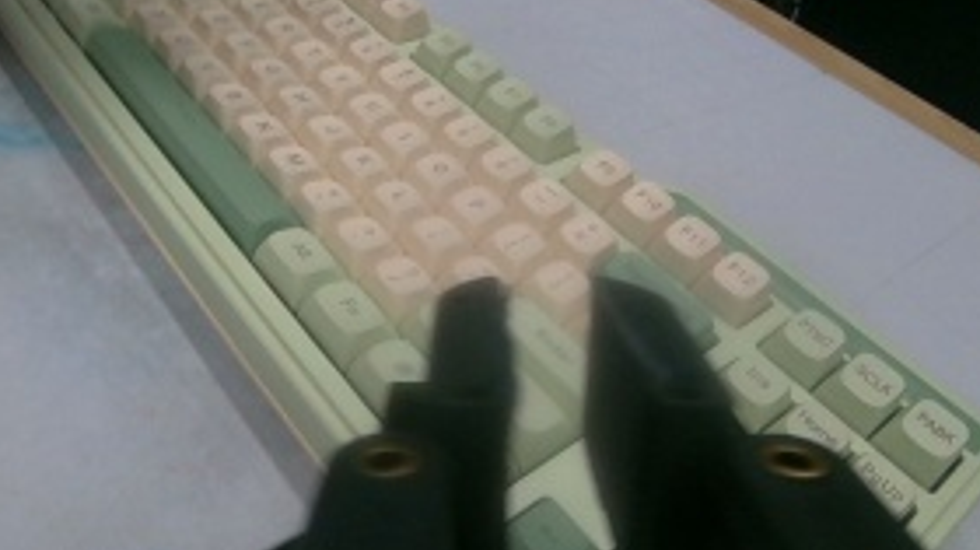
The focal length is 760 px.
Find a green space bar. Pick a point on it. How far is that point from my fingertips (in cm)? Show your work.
Where the fingertips would meet: pixel (545, 366), depth ≈ 11.2 cm
Green space bar: pixel (253, 211), depth ≈ 21.1 cm
Forward = object depth - fingertip depth = 21.1 - 11.2 = 9.9 cm
Right of the fingertips ≈ -7.3 cm
Down from the fingertips ≈ -3.7 cm
Straight-line distance = sqrt(forward^2 + right^2 + down^2) = sqrt(9.9^2 + (-7.3)^2 + (-3.7)^2) = 12.8 cm
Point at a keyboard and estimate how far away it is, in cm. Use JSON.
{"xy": [344, 169], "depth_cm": 23.2}
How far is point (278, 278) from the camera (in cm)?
20.2
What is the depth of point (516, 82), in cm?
27.1
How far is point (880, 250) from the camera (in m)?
0.32
